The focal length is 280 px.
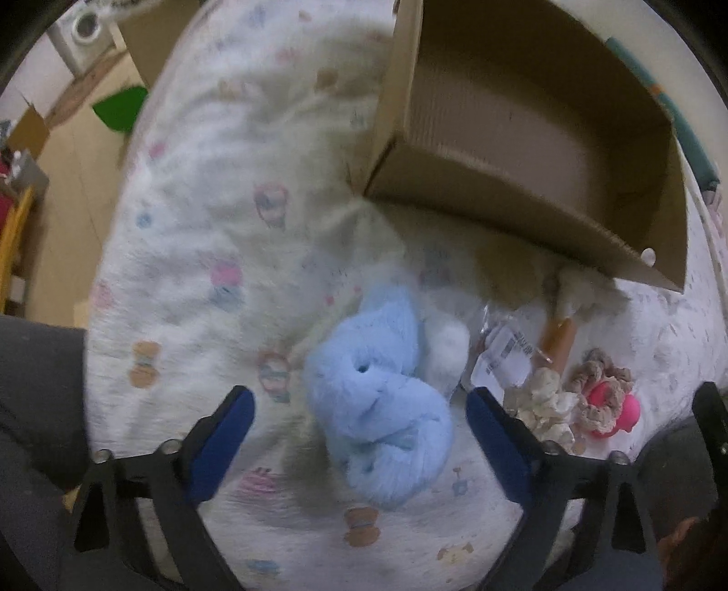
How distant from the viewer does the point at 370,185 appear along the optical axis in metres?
0.138

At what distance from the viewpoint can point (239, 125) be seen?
0.157 meters

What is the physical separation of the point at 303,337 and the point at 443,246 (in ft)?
0.317

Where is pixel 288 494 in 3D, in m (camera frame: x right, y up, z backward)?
(-0.036, -0.094, -0.116)

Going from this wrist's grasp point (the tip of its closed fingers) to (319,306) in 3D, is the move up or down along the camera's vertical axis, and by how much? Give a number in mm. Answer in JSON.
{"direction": "up", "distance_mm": 36}

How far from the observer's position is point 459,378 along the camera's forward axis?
0.115m

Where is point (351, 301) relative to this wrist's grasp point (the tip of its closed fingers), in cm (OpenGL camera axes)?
(-0.4, 3.9, -1.6)

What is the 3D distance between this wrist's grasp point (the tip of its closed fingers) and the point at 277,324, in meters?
0.051

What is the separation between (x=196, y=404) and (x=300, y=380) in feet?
0.193

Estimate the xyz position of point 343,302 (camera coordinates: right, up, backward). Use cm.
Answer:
(-0.9, 0.4, -14.6)

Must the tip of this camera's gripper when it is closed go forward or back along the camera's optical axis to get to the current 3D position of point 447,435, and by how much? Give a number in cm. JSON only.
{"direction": "back", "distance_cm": 4.2}

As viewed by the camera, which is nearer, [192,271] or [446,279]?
[192,271]

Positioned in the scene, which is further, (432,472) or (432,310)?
(432,310)

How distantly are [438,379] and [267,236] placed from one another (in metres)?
0.112

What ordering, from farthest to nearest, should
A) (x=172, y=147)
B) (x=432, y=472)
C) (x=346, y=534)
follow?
(x=172, y=147), (x=346, y=534), (x=432, y=472)

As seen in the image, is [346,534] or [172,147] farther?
[172,147]

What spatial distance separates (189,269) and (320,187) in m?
0.088

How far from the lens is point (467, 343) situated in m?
0.119

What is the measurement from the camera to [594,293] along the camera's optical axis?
0.156 meters

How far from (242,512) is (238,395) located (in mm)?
77

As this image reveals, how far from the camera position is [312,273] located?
0.142 metres

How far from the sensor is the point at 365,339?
94 mm

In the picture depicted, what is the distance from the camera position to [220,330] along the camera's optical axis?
134mm

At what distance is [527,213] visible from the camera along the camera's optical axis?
11.2 centimetres

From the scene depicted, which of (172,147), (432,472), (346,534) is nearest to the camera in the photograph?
(432,472)

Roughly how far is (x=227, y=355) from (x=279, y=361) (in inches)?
1.11

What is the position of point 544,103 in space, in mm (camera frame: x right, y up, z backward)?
(177, 198, -169)
